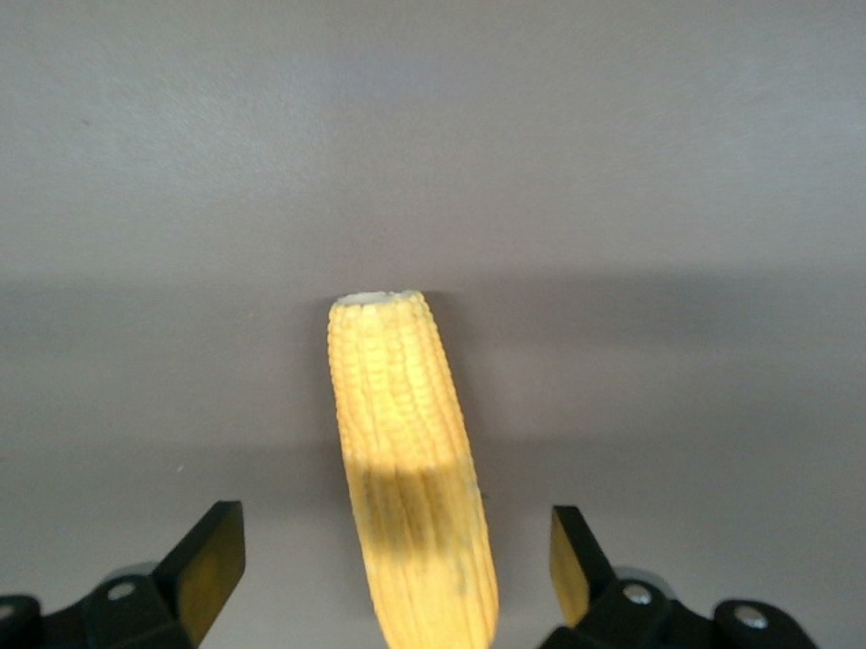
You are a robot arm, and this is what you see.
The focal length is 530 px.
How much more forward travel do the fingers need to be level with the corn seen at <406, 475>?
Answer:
About 0.019 m.
